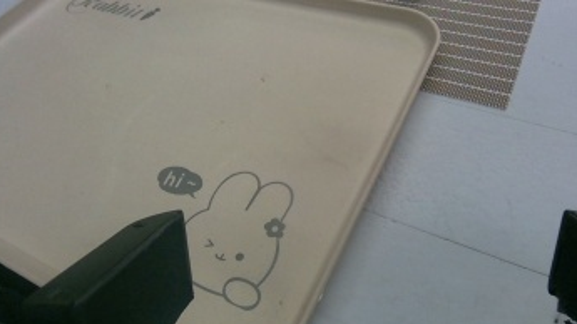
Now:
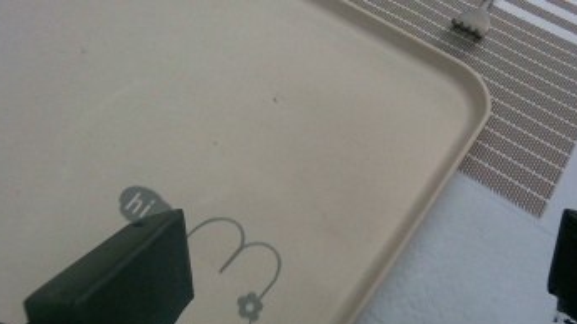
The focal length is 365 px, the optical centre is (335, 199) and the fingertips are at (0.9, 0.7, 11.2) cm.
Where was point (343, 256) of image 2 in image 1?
[342, 176]
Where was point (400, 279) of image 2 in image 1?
[394, 182]
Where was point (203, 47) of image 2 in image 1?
[197, 58]
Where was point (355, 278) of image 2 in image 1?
[355, 189]
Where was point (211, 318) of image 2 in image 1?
[246, 243]
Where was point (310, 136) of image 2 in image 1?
[296, 97]
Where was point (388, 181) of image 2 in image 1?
[367, 113]
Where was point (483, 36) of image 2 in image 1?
out of view
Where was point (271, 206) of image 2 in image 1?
[276, 154]
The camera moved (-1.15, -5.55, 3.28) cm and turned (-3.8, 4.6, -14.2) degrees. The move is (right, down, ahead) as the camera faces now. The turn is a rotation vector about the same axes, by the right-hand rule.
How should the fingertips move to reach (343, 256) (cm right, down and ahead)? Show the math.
In image 1: (342, 176)
Lens distortion: small
Corrected for the turn = (342, 176) rotated by (3.8, -4.6, 14.2) degrees = (321, 151)
Disparity in y = 151 − 256 = -105 px
Pixels from centre = 151 − 199 = -48 px
Depth = (focal length × move down − pixels from centre × move ahead) ÷ disparity = (365 × (-5.55) − (-48) × 3.28) ÷ (-105) = (-2025.75 − (-157.44)) ÷ (-105) = -1868.31 ÷ (-105) = 17.8 cm
Right of the camera = (x − centre x) × depth ÷ focal length = (343 − 335) × 17.8 ÷ 365 = 0.4 cm
Down from the camera = (y − centre y) × depth ÷ focal length = (256 − 199) × 17.8 ÷ 365 = 2.8 cm
From the fingertips = (right, down, depth) − fingertips = (0.4, 2.8, 17.8) − (0.9, 0.7, 11.2) = (-0.5, 2.1, 6.6) cm
Is that point where the fingertips would close? no
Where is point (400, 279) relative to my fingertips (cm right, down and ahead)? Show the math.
In image 1: (394, 182)
Lens distortion: small
Corrected for the turn = (394, 182) rotated by (3.8, -4.6, 14.2) degrees = (370, 170)
Disparity in y = 170 − 279 = -109 px
Pixels from centre = 170 − 199 = -29 px
Depth = (focal length × move down − pixels from centre × move ahead) ÷ disparity = (365 × (-5.55) − (-29) × 3.28) ÷ (-109) = (-2025.75 − (-95.12)) ÷ (-109) = -1930.63 ÷ (-109) = 17.7 cm
Right of the camera = (x − centre x) × depth ÷ focal length = (400 − 335) × 17.7 ÷ 365 = 3.2 cm
Down from the camera = (y − centre y) × depth ÷ focal length = (279 − 199) × 17.7 ÷ 365 = 3.9 cm
From the fingertips = (right, down, depth) − fingertips = (3.2, 3.9, 17.7) − (0.9, 0.7, 11.2) = (2.3, 3.2, 6.5) cm
Is that point where the fingertips would close? no
